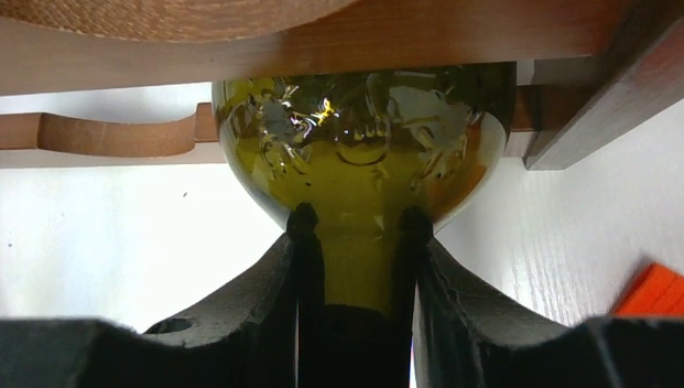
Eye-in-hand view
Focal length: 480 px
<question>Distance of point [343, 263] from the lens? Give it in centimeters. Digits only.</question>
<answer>10.5</answer>
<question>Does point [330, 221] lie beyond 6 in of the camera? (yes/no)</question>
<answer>No.</answer>
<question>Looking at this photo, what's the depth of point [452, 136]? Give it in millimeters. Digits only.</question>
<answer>98</answer>
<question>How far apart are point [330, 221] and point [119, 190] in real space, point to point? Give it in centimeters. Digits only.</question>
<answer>16.1</answer>
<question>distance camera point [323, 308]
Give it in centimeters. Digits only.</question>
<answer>10.7</answer>
